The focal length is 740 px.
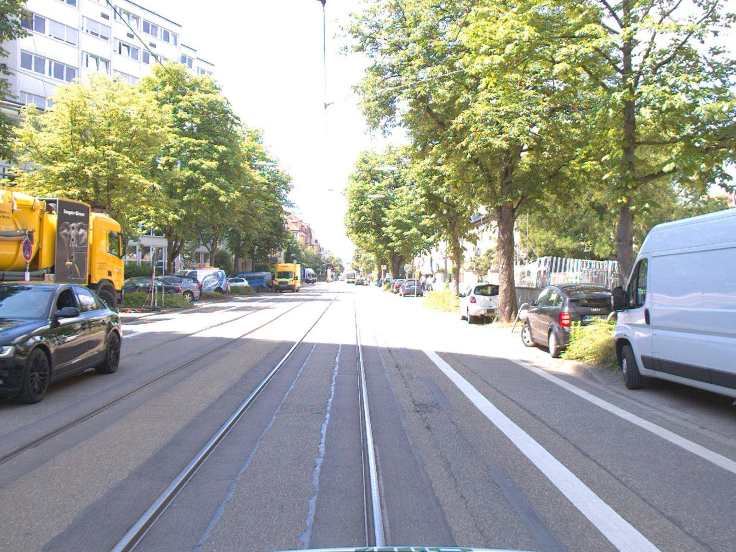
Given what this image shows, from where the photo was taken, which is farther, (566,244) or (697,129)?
(566,244)

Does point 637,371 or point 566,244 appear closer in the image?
point 637,371

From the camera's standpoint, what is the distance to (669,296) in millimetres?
10100

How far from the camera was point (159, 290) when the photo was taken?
3365 cm

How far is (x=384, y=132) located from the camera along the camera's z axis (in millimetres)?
27030

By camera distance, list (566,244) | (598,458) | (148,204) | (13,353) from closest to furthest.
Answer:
(598,458) < (13,353) < (148,204) < (566,244)

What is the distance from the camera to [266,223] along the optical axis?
2811 inches

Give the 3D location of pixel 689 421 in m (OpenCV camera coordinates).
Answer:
(3.99, 1.72, 9.20)

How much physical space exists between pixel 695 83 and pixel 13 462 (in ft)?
36.3

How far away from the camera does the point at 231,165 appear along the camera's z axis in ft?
147

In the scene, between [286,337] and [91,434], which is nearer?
[91,434]

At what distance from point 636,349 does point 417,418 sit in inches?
181

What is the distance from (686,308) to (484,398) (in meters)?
2.85

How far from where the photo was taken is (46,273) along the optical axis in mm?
22992

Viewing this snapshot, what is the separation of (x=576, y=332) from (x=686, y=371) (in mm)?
5064

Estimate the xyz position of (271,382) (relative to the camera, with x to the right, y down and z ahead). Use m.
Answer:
(-1.49, 1.56, 11.49)

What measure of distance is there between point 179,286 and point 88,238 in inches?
570

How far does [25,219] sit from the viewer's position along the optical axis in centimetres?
2248

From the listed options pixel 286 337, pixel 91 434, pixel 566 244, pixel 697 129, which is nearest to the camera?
pixel 91 434

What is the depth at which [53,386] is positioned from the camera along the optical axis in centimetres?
931

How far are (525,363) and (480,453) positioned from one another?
8828 mm

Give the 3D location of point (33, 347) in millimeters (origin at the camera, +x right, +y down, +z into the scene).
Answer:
(-4092, 828, 9118)

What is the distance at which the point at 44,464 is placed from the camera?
6.03 metres
